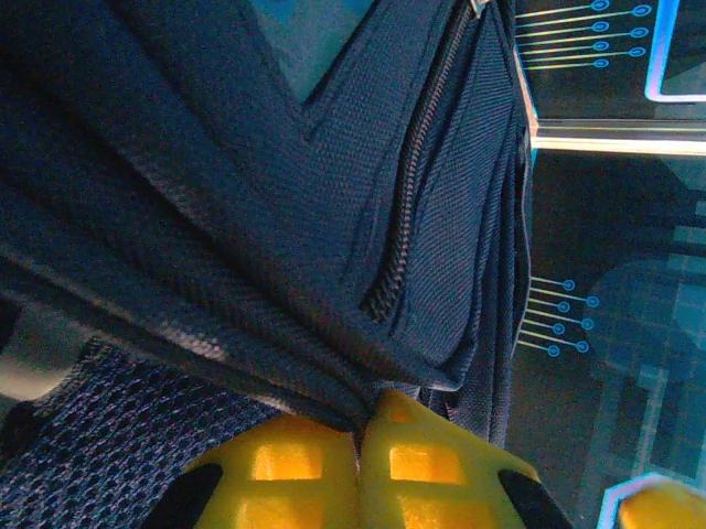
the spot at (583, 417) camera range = 66.5 cm
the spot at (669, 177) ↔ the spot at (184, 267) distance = 79.4 cm
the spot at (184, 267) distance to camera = 6.4 cm
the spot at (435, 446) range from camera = 7.0 cm
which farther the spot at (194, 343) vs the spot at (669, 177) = The spot at (669, 177)
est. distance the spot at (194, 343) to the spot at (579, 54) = 64.4 cm
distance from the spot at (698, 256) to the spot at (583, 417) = 29.5 cm
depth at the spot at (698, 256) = 62.4 cm
